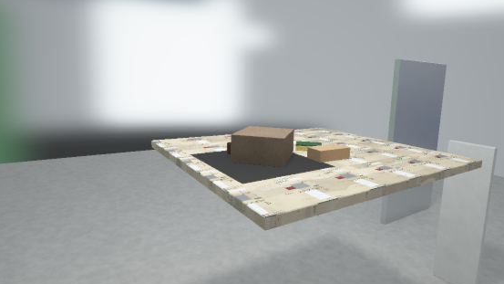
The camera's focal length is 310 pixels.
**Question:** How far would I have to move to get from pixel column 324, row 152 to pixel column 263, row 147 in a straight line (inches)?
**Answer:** 9 inches

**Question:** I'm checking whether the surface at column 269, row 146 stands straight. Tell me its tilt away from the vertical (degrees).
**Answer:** 0°

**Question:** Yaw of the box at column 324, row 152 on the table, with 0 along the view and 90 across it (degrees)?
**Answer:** 61°

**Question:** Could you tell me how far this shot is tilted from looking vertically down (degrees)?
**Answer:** 79°

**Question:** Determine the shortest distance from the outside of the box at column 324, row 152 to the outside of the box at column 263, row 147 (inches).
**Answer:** 2 inches

